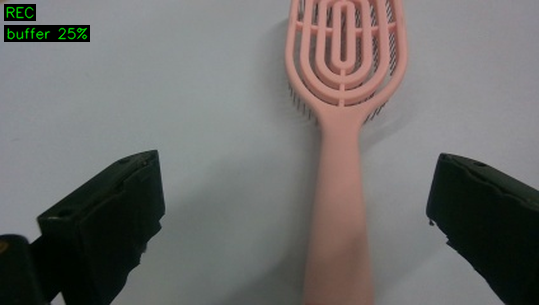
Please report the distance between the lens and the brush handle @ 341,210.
Around 12.9 centimeters.
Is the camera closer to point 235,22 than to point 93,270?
No.
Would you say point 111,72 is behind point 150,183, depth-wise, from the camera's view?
Yes.
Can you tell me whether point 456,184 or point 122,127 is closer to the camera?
Point 456,184.
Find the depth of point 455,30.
Around 21.1 centimeters.
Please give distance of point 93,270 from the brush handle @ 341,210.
Around 10.0 centimeters.
